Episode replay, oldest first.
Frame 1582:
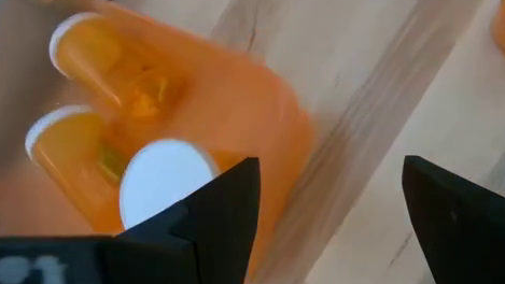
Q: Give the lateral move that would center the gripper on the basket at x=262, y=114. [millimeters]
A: Left 33 mm.
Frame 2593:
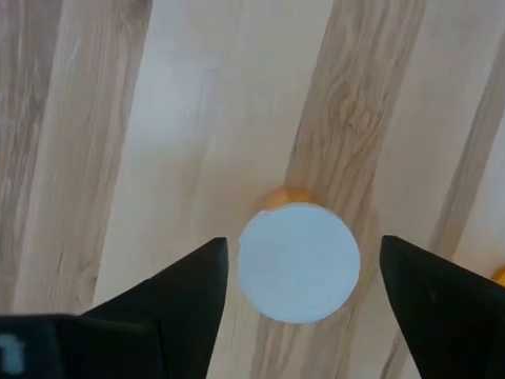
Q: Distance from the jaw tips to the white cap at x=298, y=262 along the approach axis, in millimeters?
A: 12 mm.
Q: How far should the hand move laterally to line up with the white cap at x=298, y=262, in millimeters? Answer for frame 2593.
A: Left 2 mm.
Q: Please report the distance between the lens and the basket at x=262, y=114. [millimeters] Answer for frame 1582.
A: 198 mm.
